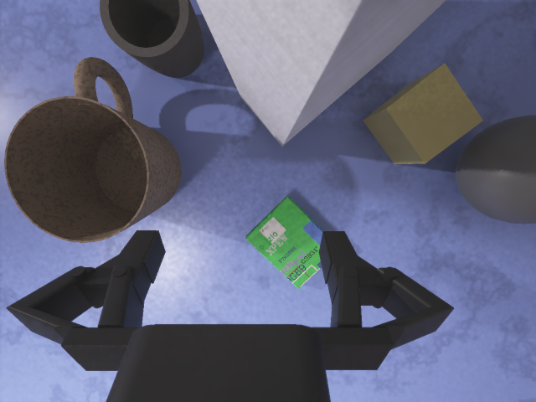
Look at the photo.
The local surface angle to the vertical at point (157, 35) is 90°.
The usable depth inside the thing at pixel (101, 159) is 2.5 in.
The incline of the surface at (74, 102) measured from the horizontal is 86°.
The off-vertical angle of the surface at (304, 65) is 0°.
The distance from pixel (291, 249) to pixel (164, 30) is 7.1 in.
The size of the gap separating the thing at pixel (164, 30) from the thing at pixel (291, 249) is 4.4 in.
